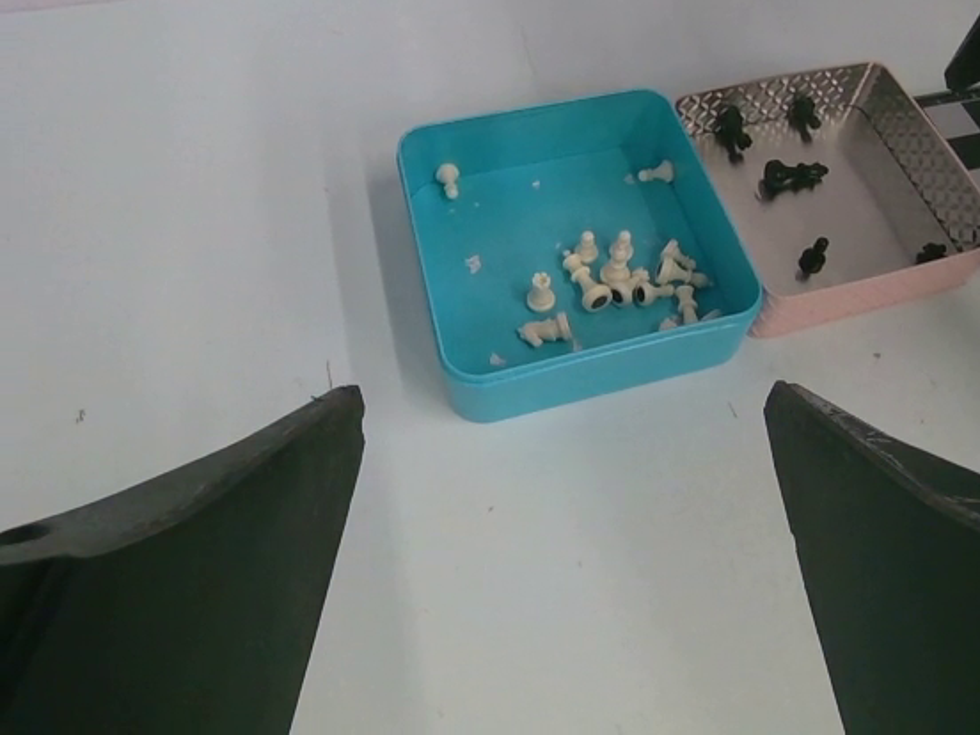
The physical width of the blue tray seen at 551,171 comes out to 0.194 m.
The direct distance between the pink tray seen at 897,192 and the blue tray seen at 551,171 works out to 0.251 m.
